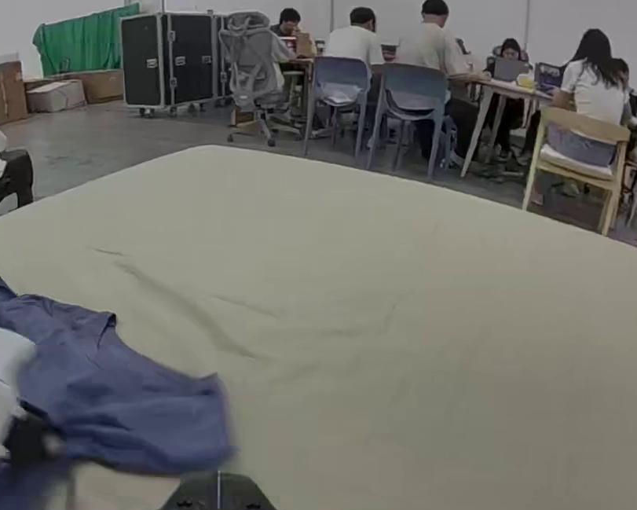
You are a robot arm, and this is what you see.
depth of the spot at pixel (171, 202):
97 centimeters
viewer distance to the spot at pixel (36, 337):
47 centimeters
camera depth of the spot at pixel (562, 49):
453 centimeters
